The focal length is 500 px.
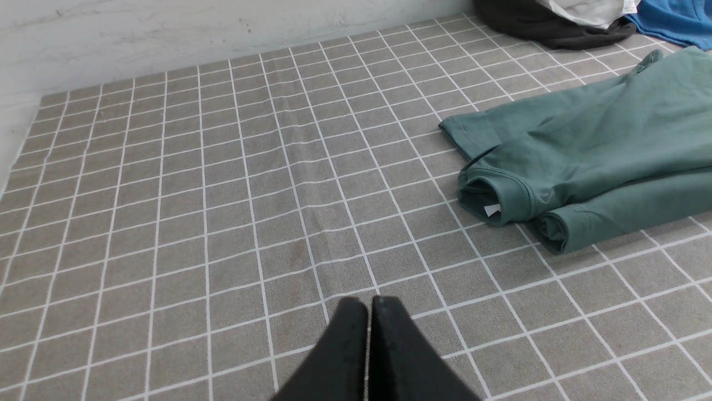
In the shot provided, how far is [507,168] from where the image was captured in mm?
484

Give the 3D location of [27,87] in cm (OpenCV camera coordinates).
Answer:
(-49.6, -18.0, 75.5)

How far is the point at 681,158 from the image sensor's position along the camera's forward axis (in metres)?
0.45

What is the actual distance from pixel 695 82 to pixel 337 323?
606 millimetres

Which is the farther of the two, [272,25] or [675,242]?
[272,25]

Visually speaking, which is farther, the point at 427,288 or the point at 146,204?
the point at 146,204

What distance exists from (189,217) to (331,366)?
46.8 centimetres

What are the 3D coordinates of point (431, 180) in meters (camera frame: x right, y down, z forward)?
(0.077, -0.027, 0.523)

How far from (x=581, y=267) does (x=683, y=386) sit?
0.11 m

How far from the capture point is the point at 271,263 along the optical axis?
46.1cm

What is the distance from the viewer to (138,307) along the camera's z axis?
439 millimetres

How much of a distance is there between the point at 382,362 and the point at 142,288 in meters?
0.41

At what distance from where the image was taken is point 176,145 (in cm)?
62.4

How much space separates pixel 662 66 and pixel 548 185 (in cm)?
24.1

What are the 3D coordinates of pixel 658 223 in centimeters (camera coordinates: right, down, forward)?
(25.9, 1.4, 43.7)

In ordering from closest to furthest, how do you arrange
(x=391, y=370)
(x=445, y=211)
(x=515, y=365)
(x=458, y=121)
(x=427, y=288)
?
(x=391, y=370), (x=515, y=365), (x=427, y=288), (x=445, y=211), (x=458, y=121)

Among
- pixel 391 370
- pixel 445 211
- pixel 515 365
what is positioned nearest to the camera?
pixel 391 370

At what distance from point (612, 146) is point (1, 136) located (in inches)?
29.93

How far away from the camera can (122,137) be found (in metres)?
0.65

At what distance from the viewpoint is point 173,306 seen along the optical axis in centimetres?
43.6

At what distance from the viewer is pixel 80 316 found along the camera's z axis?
1.437ft

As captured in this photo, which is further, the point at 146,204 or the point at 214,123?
the point at 214,123

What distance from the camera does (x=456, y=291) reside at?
0.42 metres
